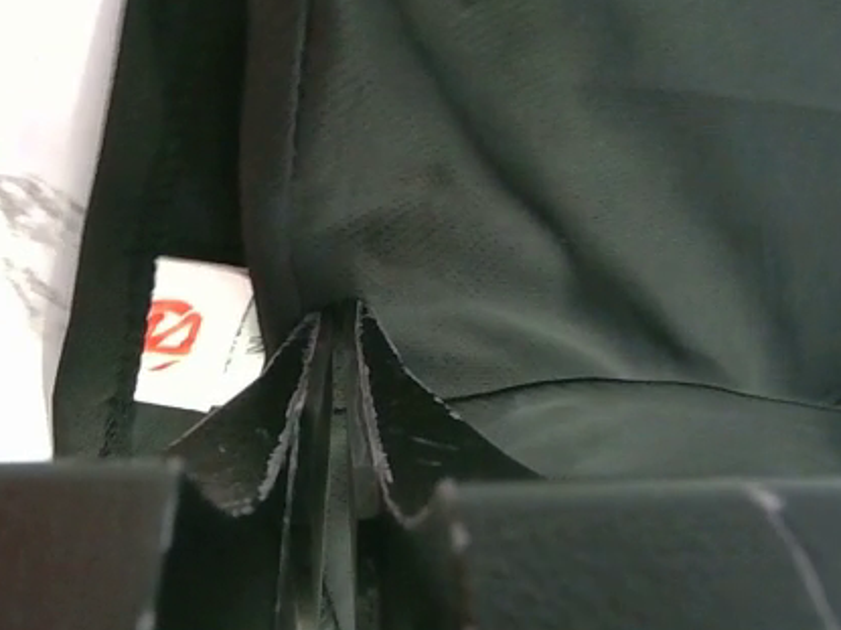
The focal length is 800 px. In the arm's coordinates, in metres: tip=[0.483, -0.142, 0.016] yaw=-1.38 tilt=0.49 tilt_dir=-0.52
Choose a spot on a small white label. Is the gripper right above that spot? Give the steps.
Small white label: pixel (201, 359)
Where the gripper would land: (333, 325)
Gap right in the image: about -0.024 m
Gap up in the image: about -0.004 m
Image right, in the arm's axes = (cos(yaw), sin(yaw)) = (cos(-1.38), sin(-1.38)) = (0.190, -0.982)
Image up, in the arm's axes = (-sin(yaw), cos(yaw)) = (0.982, 0.190)
Move = gap right * image right + gap up * image up = -0.024 * (0.190, -0.982) + (-0.004) * (0.982, 0.190) = (-0.008, 0.023) m
Goal = tip + move = (0.483, -0.142) + (-0.008, 0.023) = (0.475, -0.119) m
Distance to move = sqrt((-0.008)^2 + 0.023^2) = 0.024 m
Lined up (within 0.02 m)? 0.024 >= 0.02, so no
